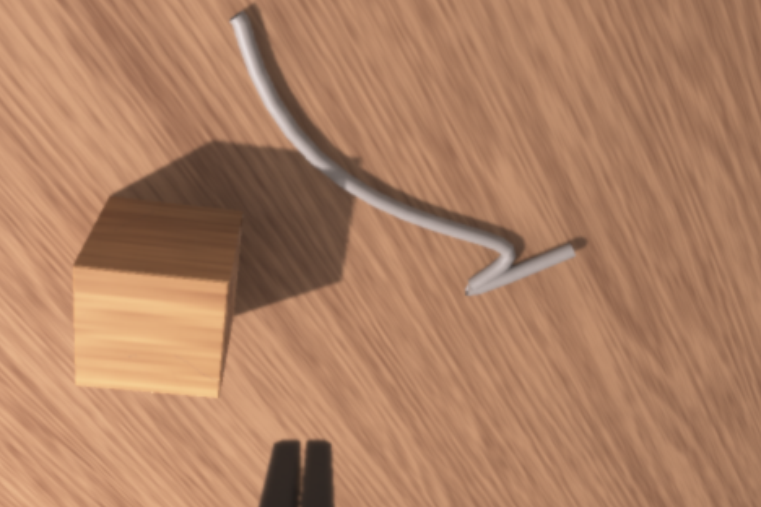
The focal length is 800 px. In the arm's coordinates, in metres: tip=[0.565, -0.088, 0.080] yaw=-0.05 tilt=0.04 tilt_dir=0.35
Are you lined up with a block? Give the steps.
Block: pixel (156, 298)
Spot straight below the gripper: (316, 99)
Offset right in the image ≈ -0.050 m
Offset up in the image ≈ -0.047 m
Image right, in the arm's axes = (cos(yaw), sin(yaw)) = (cos(-0.05), sin(-0.05)) = (0.999, -0.050)
Image up, in the arm's axes = (-sin(yaw), cos(yaw)) = (0.050, 0.999)
Move = offset right · image right + offset up · image up = -0.050 · (0.999, -0.050) + (-0.047) · (0.050, 0.999) = (-0.052, -0.044) m
Goal = tip + move = (0.565, -0.088) + (-0.052, -0.044) = (0.513, -0.132) m
Distance to move = √((-0.052)² + (-0.044)²) = 0.068 m
Lined up (within 0.02 m)? 0.068 ≥ 0.02, so no
